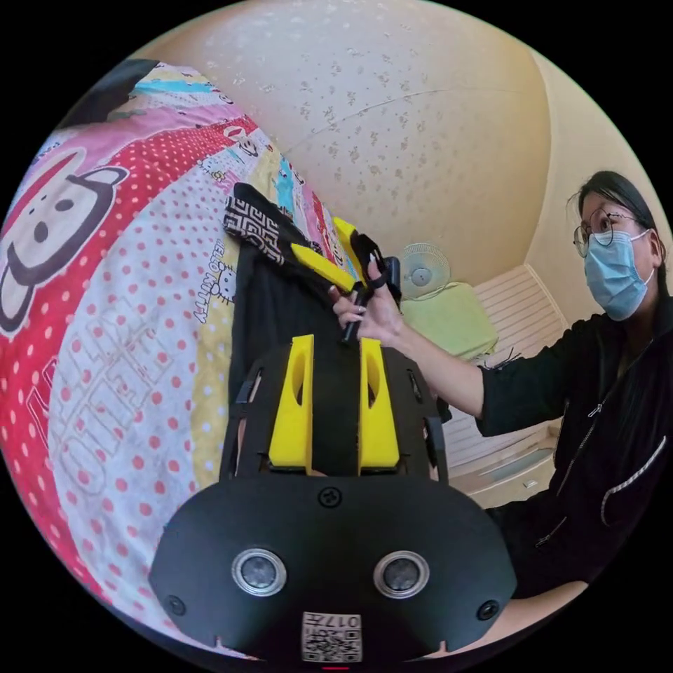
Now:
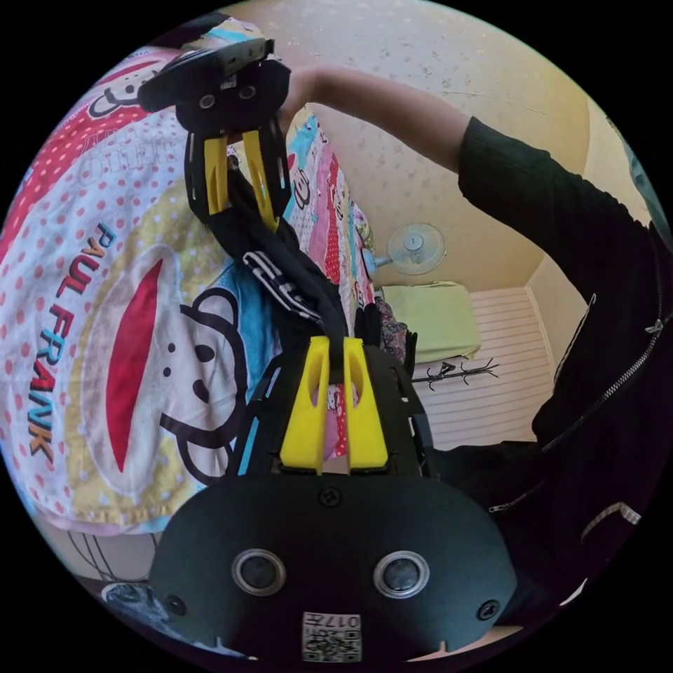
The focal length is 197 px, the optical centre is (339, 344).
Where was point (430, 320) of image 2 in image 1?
[444, 328]
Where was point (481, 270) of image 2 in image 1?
[480, 263]
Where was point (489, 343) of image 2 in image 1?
[505, 331]
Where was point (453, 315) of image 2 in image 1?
[465, 315]
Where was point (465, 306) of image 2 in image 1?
[474, 303]
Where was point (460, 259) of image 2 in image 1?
[457, 259]
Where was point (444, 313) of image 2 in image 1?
[456, 316]
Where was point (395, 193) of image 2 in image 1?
[381, 216]
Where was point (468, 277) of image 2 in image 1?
[469, 273]
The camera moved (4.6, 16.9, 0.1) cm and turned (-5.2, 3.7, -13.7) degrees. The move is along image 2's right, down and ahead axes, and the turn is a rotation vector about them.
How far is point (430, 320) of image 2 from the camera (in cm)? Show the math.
In image 1: (444, 328)
Lens distortion: too large to triangulate
Estimated depth ≈ 212.3 cm
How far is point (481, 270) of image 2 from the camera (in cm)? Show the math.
In image 1: (480, 263)
Lens distortion: too large to triangulate
Estimated depth ≈ 199.4 cm
